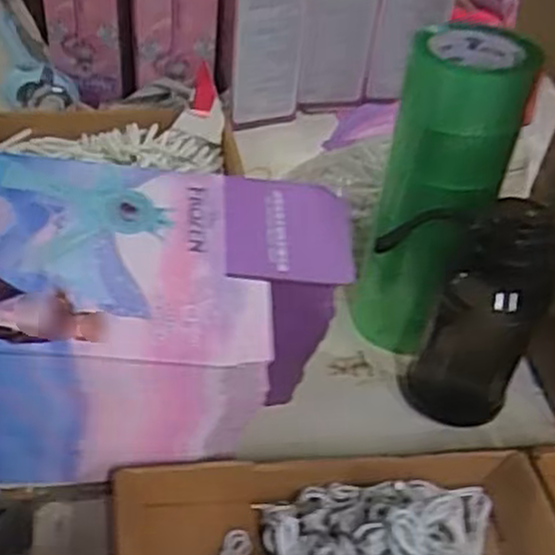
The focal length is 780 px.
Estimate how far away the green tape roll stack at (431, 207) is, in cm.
77.0
